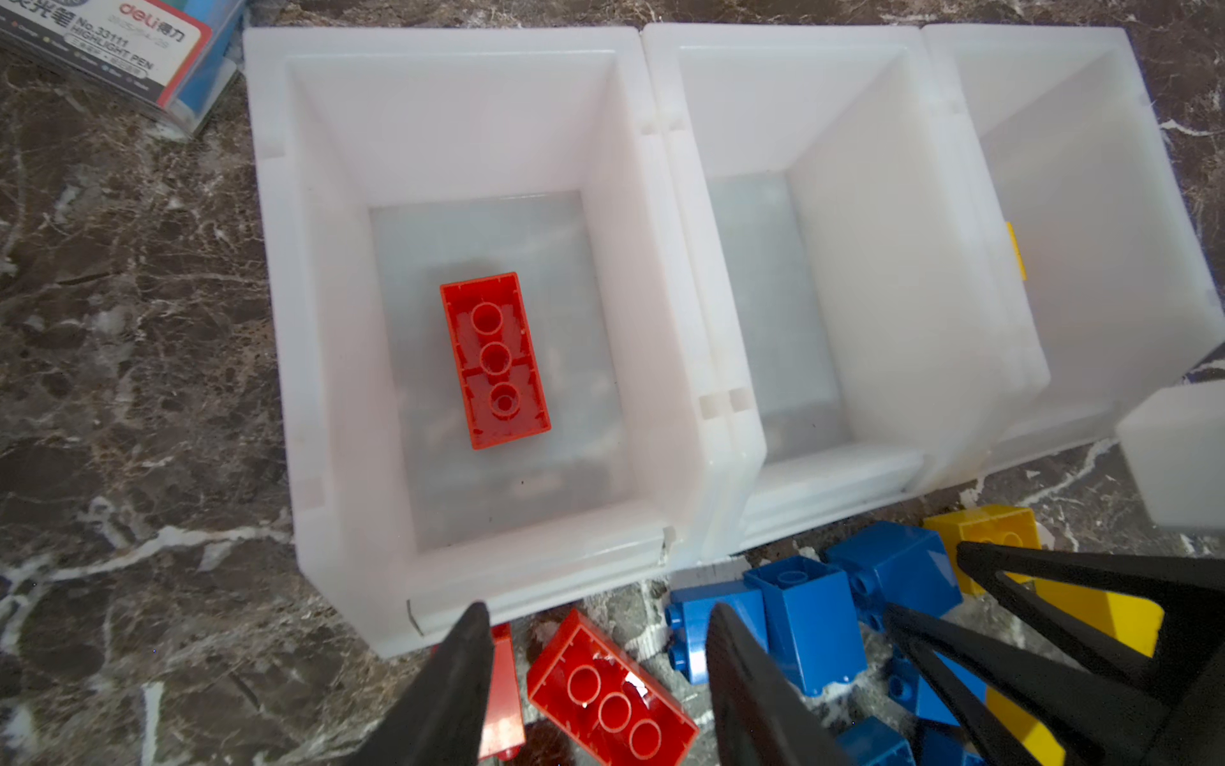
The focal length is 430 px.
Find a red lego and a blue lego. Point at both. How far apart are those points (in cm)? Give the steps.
Red lego: pixel (487, 317), depth ≈ 18.3 cm
Blue lego: pixel (814, 636), depth ≈ 18.0 cm
Difference across the image ≈ 18.6 cm
Depth difference = 18.3 − 18.0 = 0.3 cm
Distance = √(difference across the image² + depth difference²) = √(18.6² + 0.3²) = 18.6 cm
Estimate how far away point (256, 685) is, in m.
0.17
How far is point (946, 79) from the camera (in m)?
0.17
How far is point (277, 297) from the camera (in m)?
0.11
